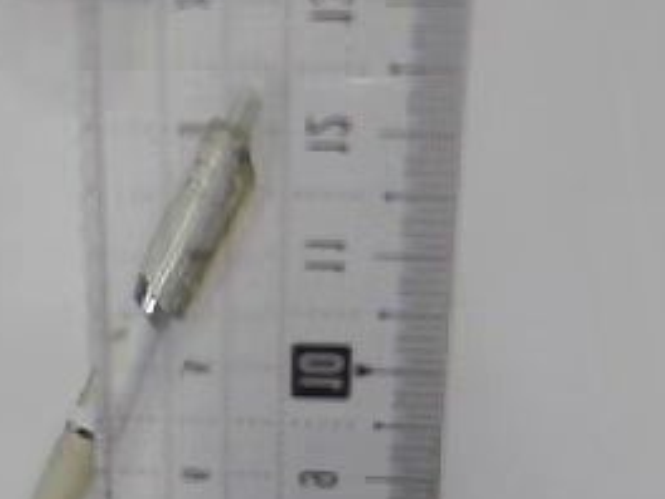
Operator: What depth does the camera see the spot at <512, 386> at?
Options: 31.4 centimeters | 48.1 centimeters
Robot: 31.4 centimeters
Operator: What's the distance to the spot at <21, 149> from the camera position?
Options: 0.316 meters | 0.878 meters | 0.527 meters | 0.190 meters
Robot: 0.316 meters
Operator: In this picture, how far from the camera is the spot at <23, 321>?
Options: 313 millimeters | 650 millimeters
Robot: 313 millimeters
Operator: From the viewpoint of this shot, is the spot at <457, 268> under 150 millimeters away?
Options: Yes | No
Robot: No
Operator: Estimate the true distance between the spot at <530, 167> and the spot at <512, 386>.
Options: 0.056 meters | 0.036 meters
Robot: 0.056 meters
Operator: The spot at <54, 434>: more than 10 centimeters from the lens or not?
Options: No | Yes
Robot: Yes
